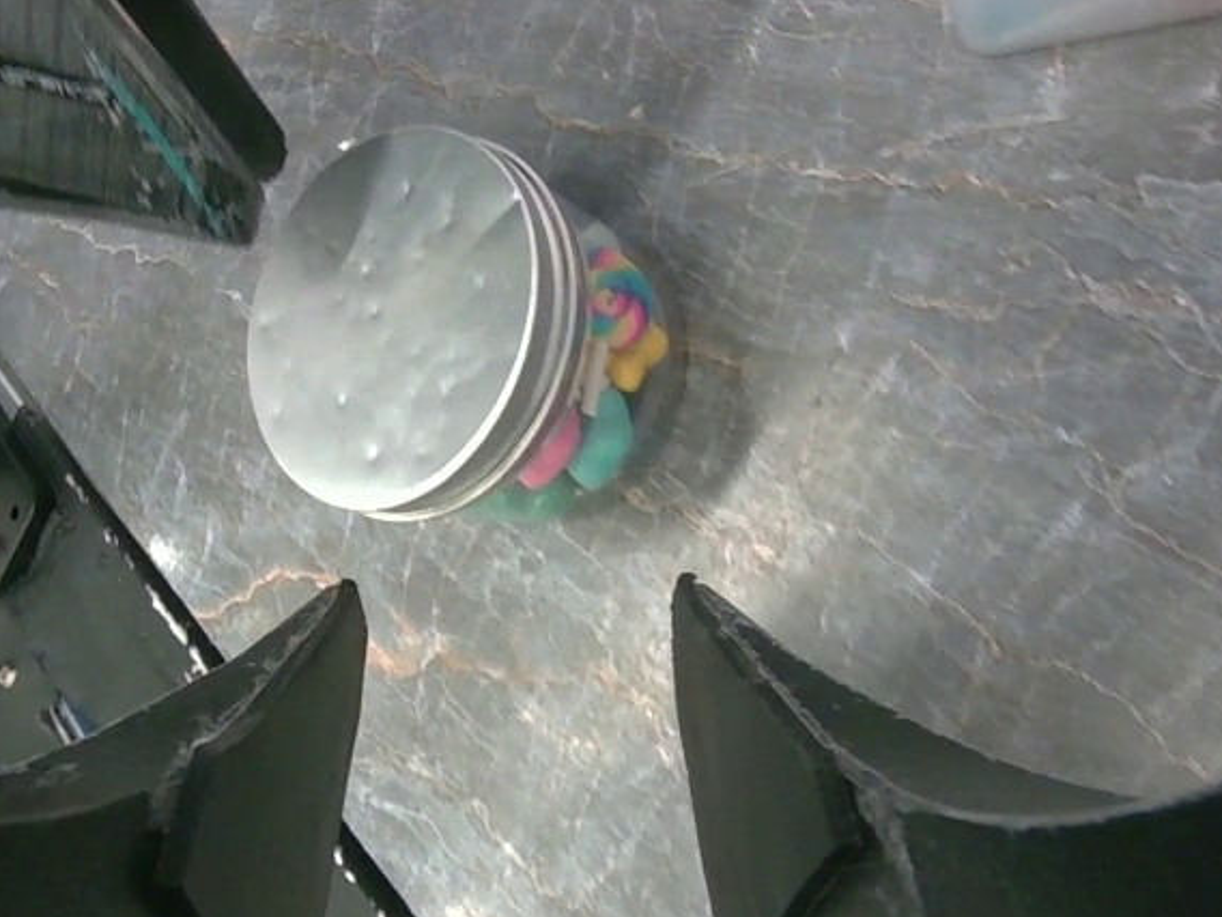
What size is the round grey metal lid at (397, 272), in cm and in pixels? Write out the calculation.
True size ~ 8.1 cm
Endpoints: (376, 510), (410, 129)
Apparent size = sqrt((410 - 376)**2 + (510 - 129)**2) = 383 px
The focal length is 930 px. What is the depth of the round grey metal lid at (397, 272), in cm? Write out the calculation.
Depth = focal length * true size / apparent size = 930 * 8.1 / 383 = 19.7 cm
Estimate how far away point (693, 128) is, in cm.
23.5
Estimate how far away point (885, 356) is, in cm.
20.5
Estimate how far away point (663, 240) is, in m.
0.24
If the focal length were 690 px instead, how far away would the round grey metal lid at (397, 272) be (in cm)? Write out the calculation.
Depth = focal length * true size / apparent size = 690 * 8.1 / 383 = 14.6 cm
